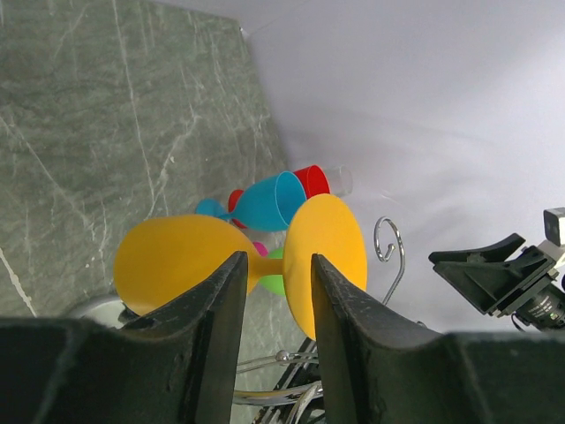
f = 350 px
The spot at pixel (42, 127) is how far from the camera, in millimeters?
388 mm
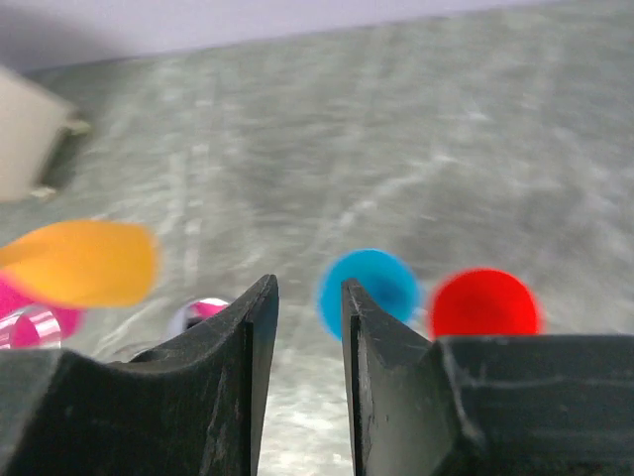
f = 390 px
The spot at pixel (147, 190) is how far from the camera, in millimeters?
602 mm
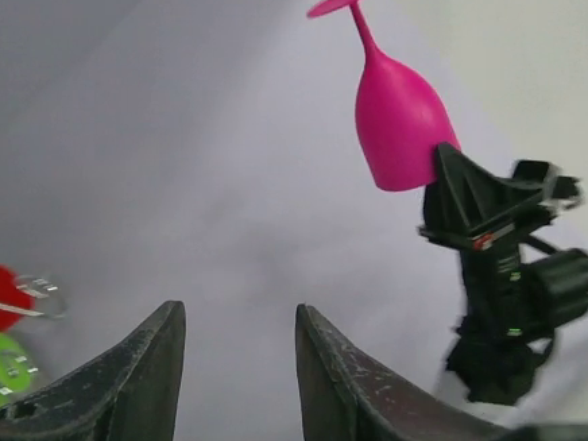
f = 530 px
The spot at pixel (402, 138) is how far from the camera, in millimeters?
456 mm
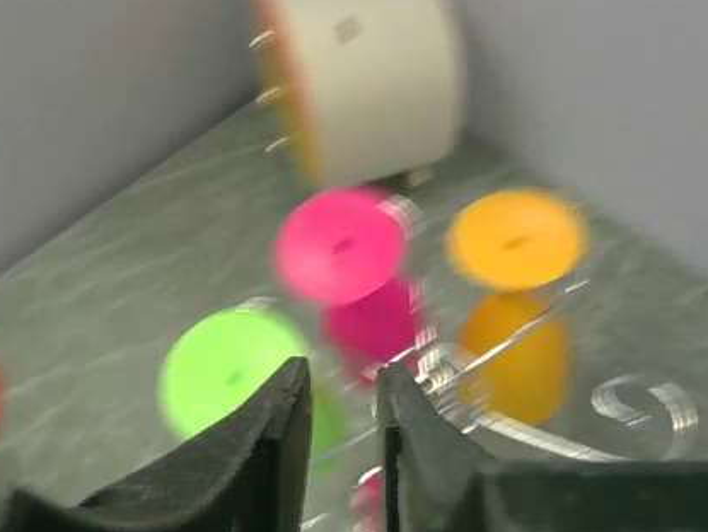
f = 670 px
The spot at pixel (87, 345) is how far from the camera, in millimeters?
746 mm
